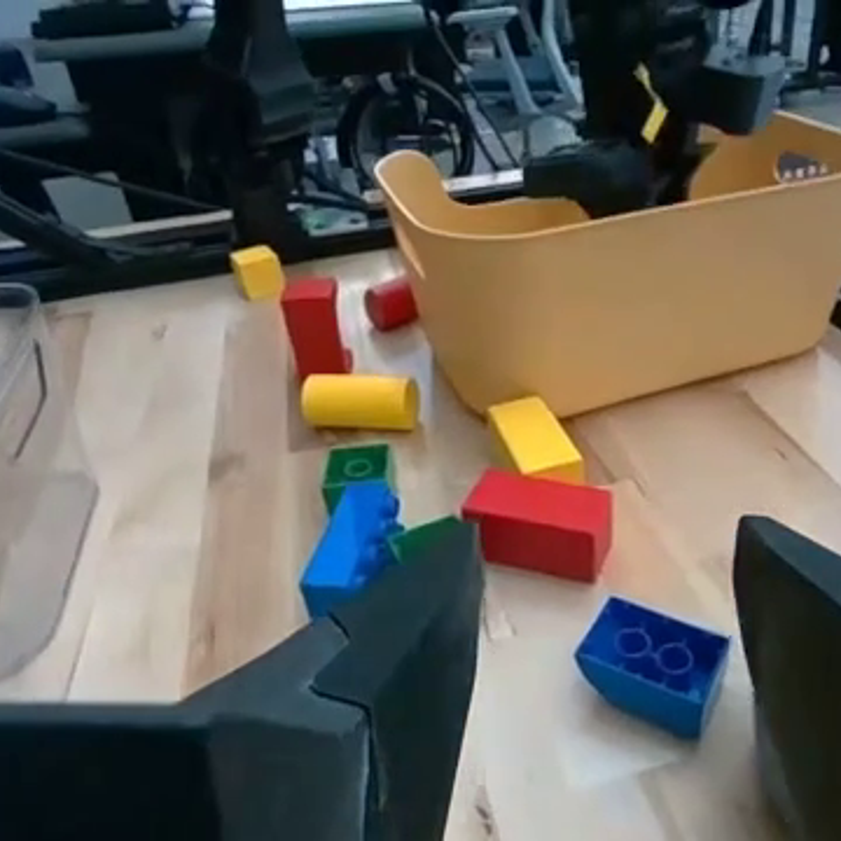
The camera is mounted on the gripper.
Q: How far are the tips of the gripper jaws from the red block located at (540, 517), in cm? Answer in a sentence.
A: Distance is 21.0cm.
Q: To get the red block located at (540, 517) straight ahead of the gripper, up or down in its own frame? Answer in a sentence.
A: It's down in the gripper's frame.
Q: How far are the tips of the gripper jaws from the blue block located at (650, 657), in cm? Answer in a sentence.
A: Distance is 17.7cm.
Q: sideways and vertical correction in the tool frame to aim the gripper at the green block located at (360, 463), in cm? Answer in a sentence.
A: It's 9.6cm to the left and 9.3cm down.
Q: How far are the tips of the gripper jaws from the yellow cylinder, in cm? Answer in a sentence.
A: Distance is 33.3cm.
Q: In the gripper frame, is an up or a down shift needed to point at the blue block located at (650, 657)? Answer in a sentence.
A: Move down.
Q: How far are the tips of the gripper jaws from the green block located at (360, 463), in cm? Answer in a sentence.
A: Distance is 27.8cm.
